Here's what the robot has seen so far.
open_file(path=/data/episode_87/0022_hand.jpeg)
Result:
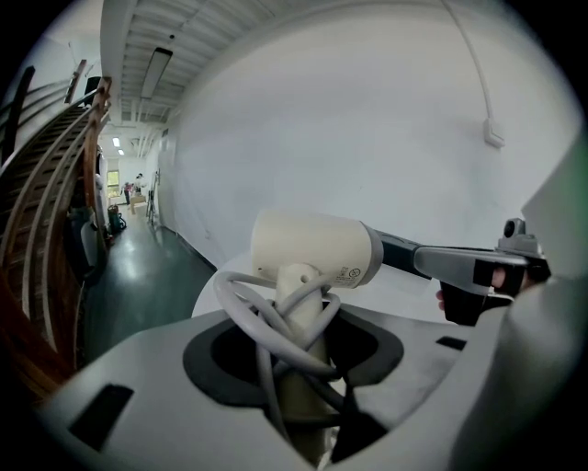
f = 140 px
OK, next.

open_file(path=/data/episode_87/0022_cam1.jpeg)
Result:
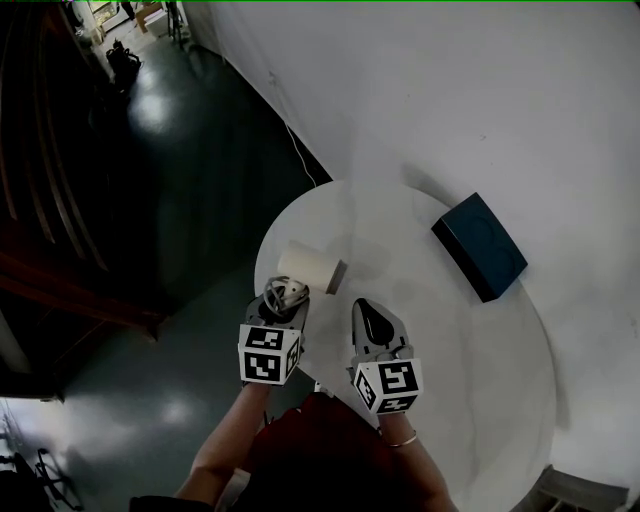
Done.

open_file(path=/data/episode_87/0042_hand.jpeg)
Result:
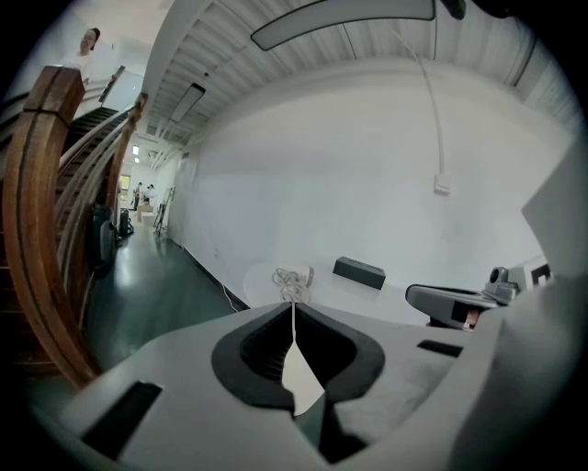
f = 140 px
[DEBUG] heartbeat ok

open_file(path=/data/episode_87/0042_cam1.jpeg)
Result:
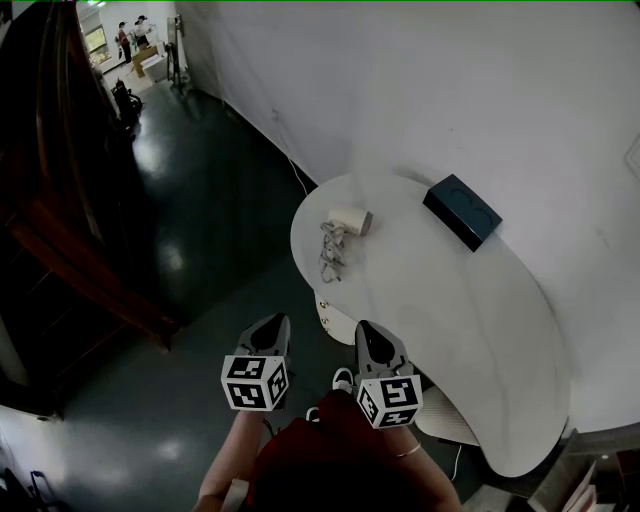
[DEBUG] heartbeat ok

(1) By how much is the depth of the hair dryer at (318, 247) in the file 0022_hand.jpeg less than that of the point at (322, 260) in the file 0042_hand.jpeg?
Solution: 28.9 inches
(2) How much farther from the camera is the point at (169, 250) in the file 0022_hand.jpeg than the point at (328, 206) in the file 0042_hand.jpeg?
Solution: 28.2 inches
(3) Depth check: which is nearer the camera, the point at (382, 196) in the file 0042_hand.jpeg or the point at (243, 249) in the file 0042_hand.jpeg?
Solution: the point at (382, 196) in the file 0042_hand.jpeg
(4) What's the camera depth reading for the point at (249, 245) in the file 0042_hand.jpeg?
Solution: 47.1 inches
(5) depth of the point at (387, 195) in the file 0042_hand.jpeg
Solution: 26.3 inches
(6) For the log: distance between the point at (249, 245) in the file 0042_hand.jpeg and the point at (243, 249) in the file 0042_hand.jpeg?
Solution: 3.5 inches
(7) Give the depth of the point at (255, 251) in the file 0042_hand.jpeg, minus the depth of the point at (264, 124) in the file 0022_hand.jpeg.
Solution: 18.9 inches
